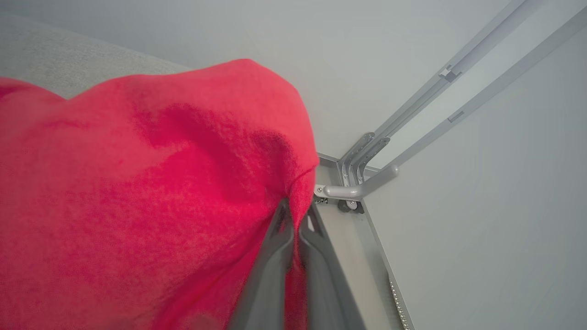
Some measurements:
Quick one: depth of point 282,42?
53.2cm
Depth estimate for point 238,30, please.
50.1cm
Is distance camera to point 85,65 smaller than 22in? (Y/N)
Y
